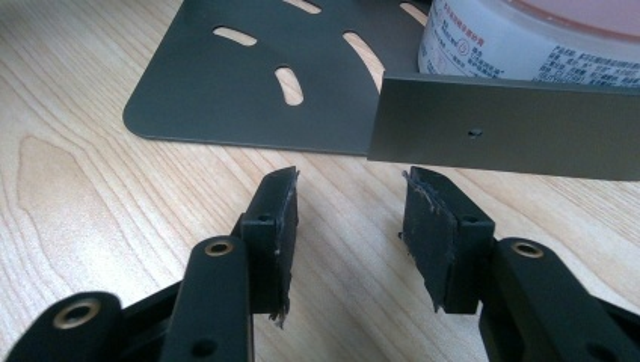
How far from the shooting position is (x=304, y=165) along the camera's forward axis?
12.4 centimetres

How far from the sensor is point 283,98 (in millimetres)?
140

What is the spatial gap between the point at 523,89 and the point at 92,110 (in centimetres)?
16.1

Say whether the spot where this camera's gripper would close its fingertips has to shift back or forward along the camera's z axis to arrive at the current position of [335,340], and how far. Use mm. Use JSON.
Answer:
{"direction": "back", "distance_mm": 19}

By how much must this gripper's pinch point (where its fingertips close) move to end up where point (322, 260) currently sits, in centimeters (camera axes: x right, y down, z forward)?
(-0.8, 1.9, -0.7)

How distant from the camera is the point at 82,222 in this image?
113mm

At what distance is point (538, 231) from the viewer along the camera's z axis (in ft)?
0.361

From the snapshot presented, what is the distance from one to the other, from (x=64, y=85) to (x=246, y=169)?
0.326ft

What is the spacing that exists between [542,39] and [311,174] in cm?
8.1

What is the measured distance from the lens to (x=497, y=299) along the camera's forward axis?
2.47 inches

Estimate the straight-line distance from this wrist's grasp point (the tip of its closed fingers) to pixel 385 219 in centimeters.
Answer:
1.5

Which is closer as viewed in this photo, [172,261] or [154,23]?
[172,261]

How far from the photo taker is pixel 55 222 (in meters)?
0.113

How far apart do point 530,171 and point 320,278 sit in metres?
0.086

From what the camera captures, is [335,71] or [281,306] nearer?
[281,306]

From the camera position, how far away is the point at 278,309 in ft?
0.235

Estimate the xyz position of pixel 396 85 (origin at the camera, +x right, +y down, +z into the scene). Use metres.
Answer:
(0.022, -0.027, 0.093)

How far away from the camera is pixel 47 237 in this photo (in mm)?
110

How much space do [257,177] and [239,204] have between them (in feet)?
0.041

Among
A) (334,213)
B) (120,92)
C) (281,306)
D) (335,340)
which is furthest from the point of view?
(120,92)

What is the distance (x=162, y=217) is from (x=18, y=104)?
0.093 m

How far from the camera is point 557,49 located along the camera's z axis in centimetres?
8.8

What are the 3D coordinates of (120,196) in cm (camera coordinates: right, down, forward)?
(-7.2, 0.6, 11.8)

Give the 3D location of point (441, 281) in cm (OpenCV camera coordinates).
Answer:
(2.6, 2.2, 7.0)

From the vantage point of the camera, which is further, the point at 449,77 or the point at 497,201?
the point at 497,201

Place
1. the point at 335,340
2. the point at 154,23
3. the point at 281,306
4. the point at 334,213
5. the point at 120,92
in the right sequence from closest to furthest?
the point at 281,306 < the point at 335,340 < the point at 334,213 < the point at 120,92 < the point at 154,23

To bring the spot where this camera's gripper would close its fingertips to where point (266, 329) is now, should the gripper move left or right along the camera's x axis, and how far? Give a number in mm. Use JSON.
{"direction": "left", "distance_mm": 24}
